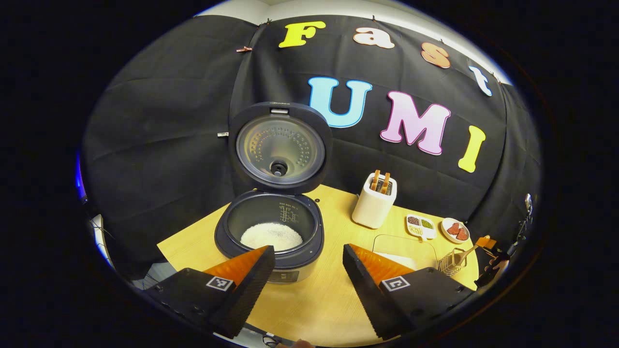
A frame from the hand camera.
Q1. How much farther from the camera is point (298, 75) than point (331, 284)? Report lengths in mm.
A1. About 382 mm.

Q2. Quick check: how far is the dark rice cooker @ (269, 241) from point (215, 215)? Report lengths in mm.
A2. About 261 mm.

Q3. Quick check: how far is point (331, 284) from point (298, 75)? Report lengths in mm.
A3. About 1018 mm.

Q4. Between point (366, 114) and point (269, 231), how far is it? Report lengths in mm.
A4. About 688 mm.

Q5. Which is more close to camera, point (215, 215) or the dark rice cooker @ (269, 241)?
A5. The dark rice cooker @ (269, 241).

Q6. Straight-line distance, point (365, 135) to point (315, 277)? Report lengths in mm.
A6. About 690 mm.

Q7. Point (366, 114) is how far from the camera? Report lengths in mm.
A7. About 647 mm.

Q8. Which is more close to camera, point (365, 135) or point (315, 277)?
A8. Point (315, 277).

